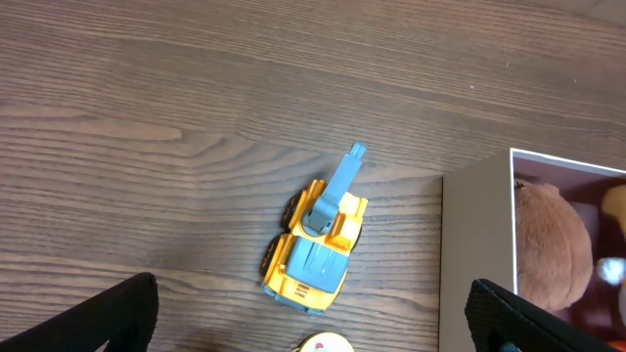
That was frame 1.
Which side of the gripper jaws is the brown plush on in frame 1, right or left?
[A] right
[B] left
[A]
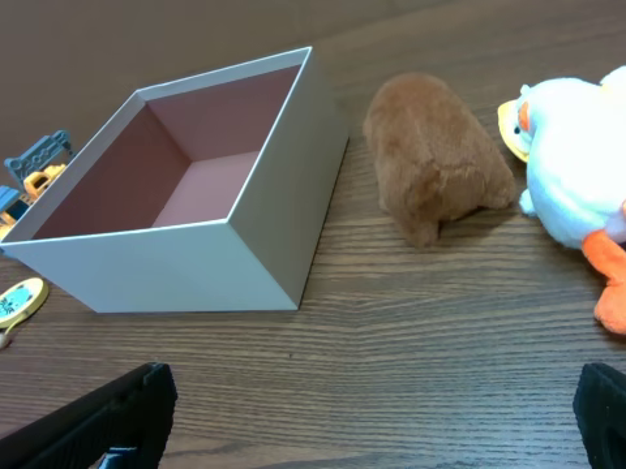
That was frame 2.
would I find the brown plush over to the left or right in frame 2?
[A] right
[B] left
[A]
